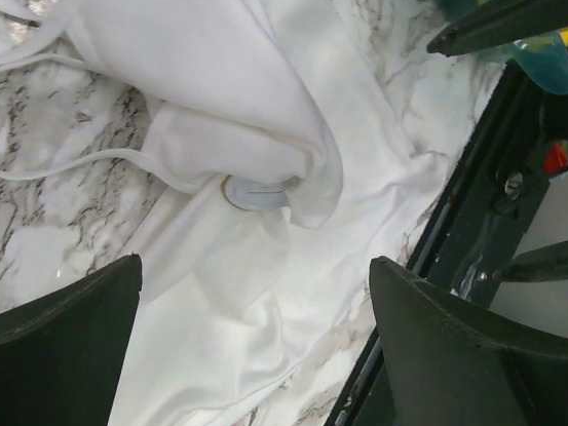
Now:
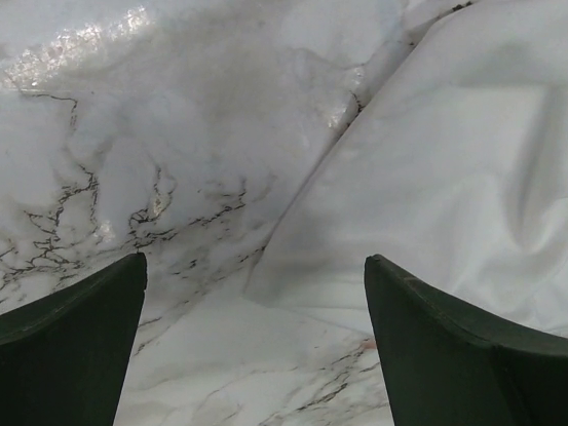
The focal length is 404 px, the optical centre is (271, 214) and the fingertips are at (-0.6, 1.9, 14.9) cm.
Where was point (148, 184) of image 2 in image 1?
out of view
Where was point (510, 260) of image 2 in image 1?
[257, 338]
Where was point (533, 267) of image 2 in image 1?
[269, 337]
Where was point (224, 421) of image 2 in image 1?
out of view
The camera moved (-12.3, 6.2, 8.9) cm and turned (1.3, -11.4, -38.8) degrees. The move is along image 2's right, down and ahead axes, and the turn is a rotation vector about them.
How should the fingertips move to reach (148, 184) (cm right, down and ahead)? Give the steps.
Same point in image 1: out of view, so can't triangulate
Estimated depth ≈ 15.1 cm
Right of the camera = (x - centre x) × depth / focal length = (148 - 271) × 15.1 / 404 = -4.6 cm
Down from the camera = (y - centre y) × depth / focal length = (184 - 214) × 15.1 / 404 = -1.1 cm
Offset = (right, down, depth) - fingertips = (-4.6, -1.1, 15.1) - (-0.6, 1.9, 14.9) = (-4.0, -3.0, 0.2) cm
Between the fingers? no
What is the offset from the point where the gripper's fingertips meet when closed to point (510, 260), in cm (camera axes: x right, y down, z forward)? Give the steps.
Same point in image 1: (257, 338)
Lens distortion: small
Corrected for the turn = (257, 338) rotated by (-1.3, 11.4, 38.8) degrees = (254, 336)
Disparity in x = 254 - 510 = -256 px
Pixels from centre = 254 - 271 = -17 px
Depth = (focal length × move right - pixels from centre × move ahead) / disparity = (404 × (-12.3) - (-17) × 8.9) / (-256) = (-4969.2 - (-151.3)) / (-256) = -4817.9 / (-256) = 18.8 cm
Right of the camera ≈ 11.3 cm
Down from the camera ≈ 2.2 cm
Offset = (right, down, depth) - fingertips = (11.3, 2.2, 18.8) - (-0.6, 1.9, 14.9) = (11.9, 0.3, 3.9) cm
Between the fingers? no
